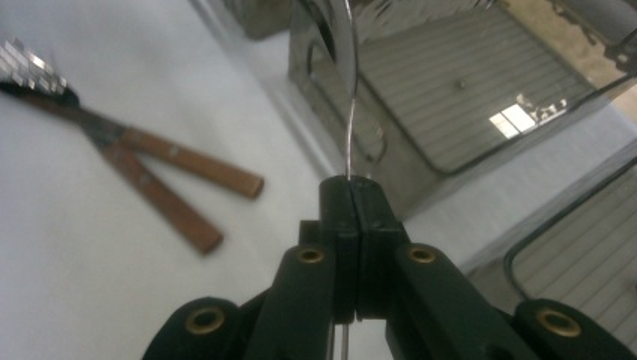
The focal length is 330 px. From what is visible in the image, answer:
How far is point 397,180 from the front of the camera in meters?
0.182

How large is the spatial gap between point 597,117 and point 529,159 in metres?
0.093

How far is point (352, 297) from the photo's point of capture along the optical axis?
8.0 centimetres

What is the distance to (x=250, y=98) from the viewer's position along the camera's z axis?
0.250 metres

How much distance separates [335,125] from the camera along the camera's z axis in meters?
0.222

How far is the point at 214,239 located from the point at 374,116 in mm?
115

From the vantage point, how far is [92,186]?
0.205m

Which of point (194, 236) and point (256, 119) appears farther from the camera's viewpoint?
point (256, 119)

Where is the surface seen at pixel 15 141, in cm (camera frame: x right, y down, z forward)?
(-19.7, -2.5, 21.2)

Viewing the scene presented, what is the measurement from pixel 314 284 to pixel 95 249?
0.182 meters

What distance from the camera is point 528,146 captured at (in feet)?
0.763

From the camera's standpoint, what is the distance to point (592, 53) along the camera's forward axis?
0.294 metres

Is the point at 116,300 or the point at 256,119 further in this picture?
the point at 256,119

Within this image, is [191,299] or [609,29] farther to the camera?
[609,29]

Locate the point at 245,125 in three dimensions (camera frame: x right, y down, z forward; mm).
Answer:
(-53, -40, 239)

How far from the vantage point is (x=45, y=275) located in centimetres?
18.0

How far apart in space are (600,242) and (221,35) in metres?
0.331

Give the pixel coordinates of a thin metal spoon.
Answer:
(341, 45)
